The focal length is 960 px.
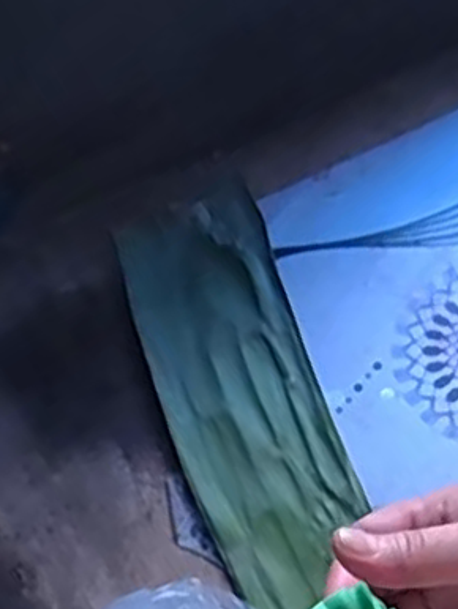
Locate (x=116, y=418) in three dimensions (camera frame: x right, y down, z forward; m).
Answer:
(-0.068, 0.070, 0.595)

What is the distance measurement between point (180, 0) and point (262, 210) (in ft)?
0.449

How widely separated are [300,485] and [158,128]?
0.262 meters

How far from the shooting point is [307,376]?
58.4 centimetres

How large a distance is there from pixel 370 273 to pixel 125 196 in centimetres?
17.6

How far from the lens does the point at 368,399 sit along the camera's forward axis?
1.878ft

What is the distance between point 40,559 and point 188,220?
9.27 inches

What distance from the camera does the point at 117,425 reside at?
59.2 cm

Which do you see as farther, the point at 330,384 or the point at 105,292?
the point at 105,292

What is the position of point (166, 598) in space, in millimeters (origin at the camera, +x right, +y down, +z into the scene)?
(-34, 160, 517)

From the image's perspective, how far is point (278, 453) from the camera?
564 millimetres

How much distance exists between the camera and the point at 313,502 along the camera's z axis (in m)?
0.542

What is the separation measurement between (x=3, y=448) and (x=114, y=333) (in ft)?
0.317

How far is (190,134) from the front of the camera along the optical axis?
2.200 feet

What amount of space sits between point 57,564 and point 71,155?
266mm

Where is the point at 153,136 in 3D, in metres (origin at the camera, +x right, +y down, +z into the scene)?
(-0.048, -0.110, 0.666)

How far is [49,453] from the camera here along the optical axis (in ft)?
1.939

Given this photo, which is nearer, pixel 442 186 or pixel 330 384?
pixel 330 384

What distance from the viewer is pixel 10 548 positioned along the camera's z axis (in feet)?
1.842

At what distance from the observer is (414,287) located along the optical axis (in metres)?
0.609
